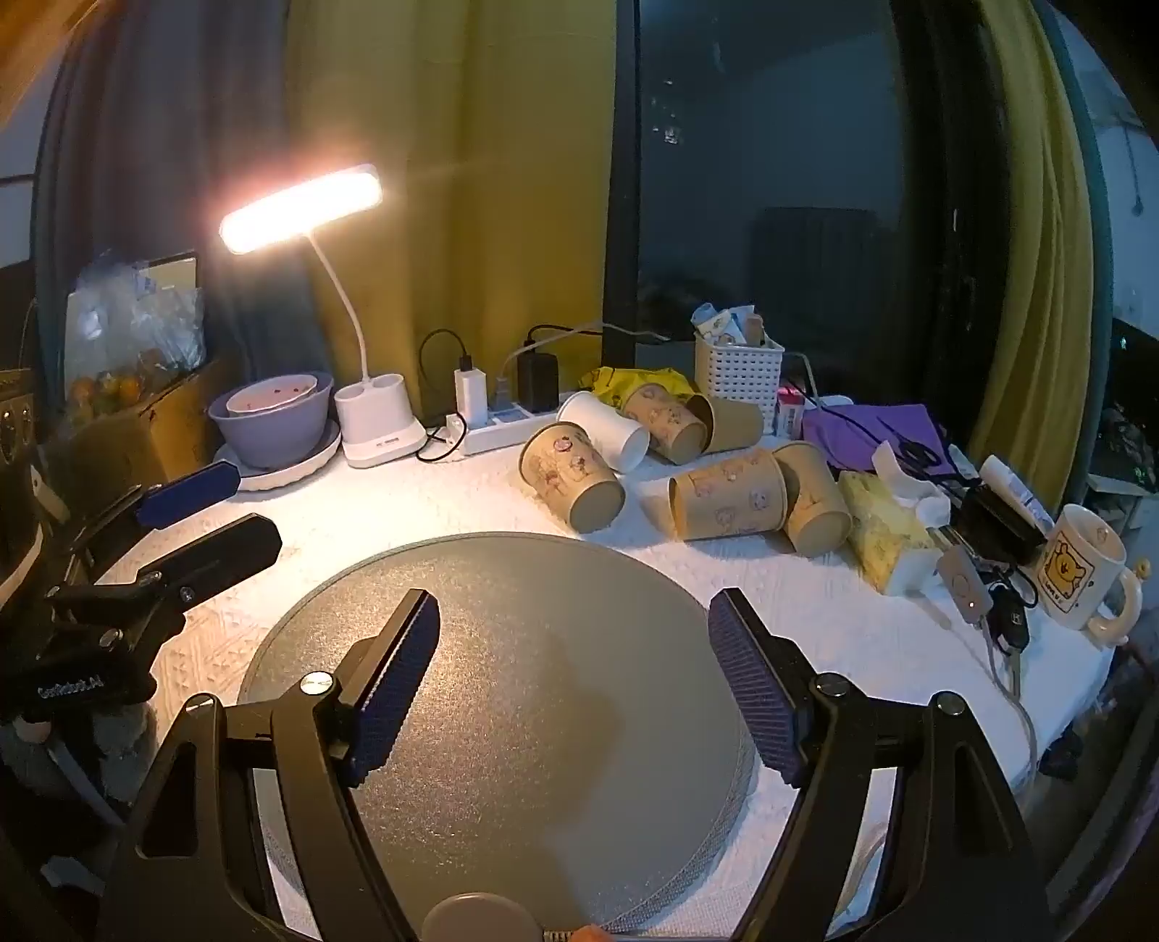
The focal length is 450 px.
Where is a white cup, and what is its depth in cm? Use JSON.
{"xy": [605, 428], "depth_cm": 44.6}
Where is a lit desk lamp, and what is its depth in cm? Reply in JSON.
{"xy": [300, 207], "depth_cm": 28.3}
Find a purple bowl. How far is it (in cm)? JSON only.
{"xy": [271, 424], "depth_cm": 39.6}
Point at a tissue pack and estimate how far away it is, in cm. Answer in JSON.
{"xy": [884, 537], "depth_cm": 28.6}
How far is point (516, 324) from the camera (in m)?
0.521
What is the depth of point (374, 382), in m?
0.510
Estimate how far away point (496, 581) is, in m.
0.319
